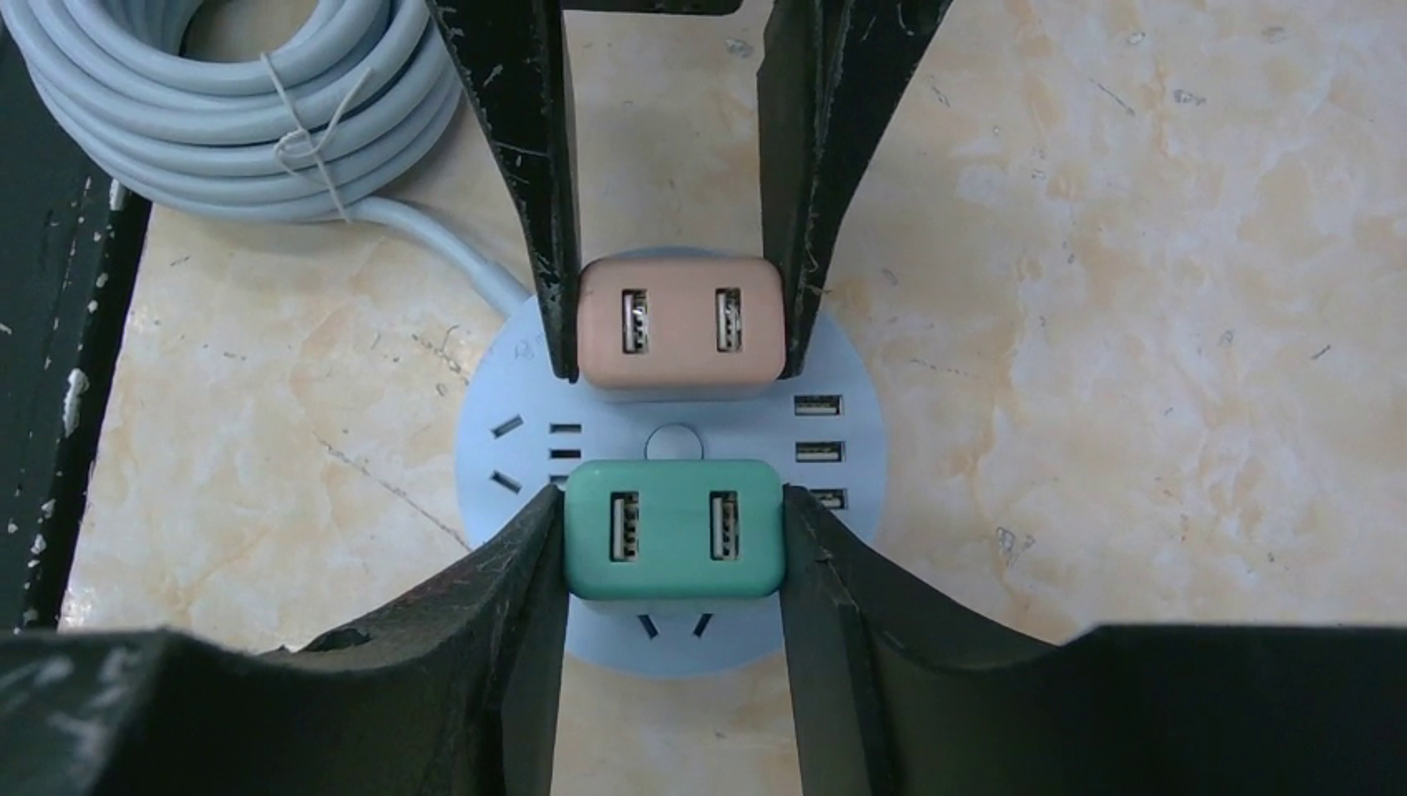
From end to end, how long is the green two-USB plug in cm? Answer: 3.9
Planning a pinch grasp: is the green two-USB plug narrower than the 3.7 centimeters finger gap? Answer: Yes.
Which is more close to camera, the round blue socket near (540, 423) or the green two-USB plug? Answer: green two-USB plug
